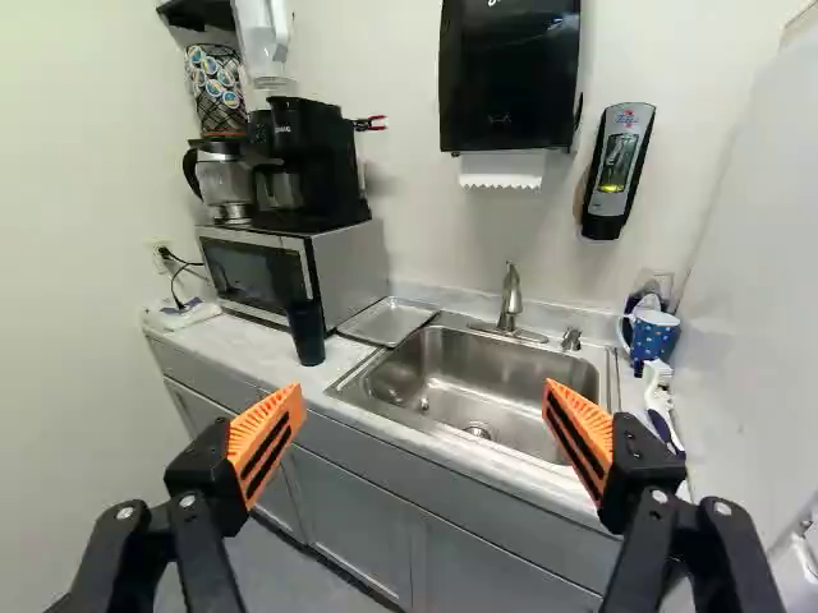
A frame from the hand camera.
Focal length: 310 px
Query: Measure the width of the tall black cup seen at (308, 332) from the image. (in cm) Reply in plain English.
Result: Measured across, the tall black cup seen at (308, 332) comes to 8.3 cm.
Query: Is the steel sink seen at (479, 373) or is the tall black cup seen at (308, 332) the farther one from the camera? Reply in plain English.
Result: As for the steel sink seen at (479, 373) and the tall black cup seen at (308, 332), the farther away is the steel sink.
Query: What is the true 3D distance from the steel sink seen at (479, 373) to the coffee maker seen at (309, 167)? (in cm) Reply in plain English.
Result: Measured in 3D, the distance from the steel sink seen at (479, 373) to the coffee maker seen at (309, 167) is 81.5 cm.
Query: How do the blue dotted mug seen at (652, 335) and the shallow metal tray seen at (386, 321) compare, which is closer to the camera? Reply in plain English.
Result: Of the shallow metal tray seen at (386, 321) and the blue dotted mug seen at (652, 335), the one nearer the lens is the blue dotted mug.
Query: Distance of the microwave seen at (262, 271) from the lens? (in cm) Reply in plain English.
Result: The range from the camera to the microwave seen at (262, 271) is 92.2 cm.
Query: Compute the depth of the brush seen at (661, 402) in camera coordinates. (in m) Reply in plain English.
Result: The estimated depth of the brush seen at (661, 402) from the camera is 0.659 m.
